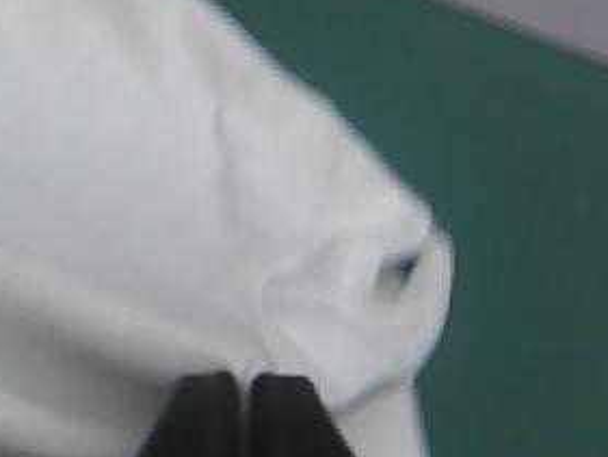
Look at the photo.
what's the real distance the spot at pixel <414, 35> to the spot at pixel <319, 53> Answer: ~4.4cm.
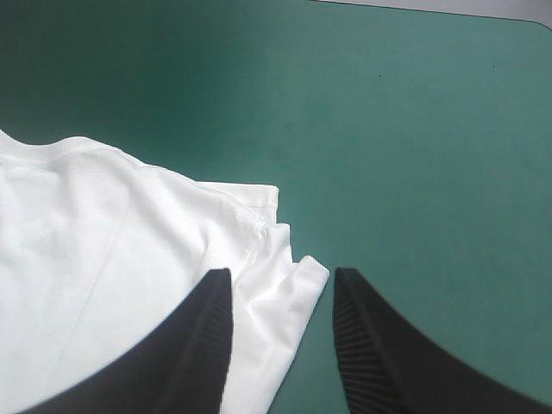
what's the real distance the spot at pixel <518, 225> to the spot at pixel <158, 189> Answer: ~34.2cm.
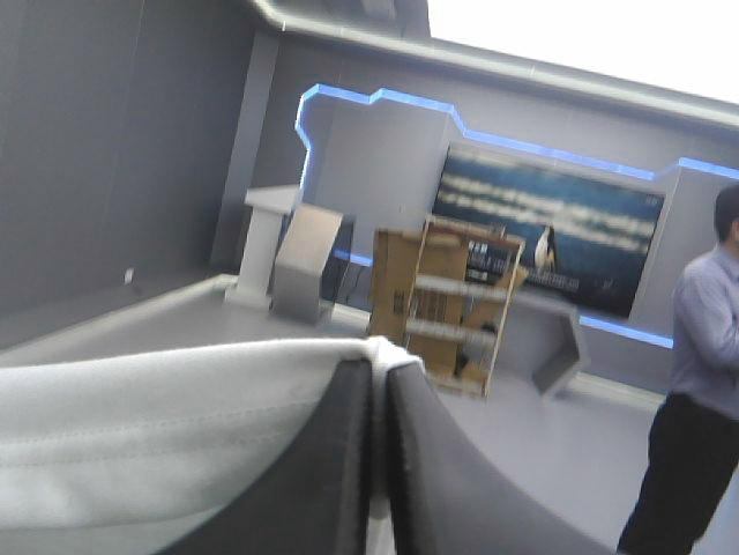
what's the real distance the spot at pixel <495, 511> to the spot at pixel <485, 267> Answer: ~420.8cm.
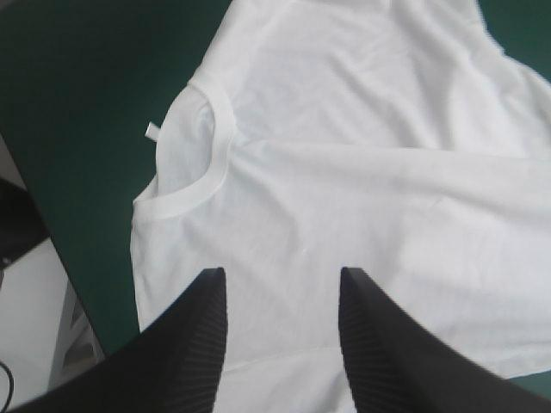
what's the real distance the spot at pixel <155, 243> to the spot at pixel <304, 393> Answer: ~18.8cm.
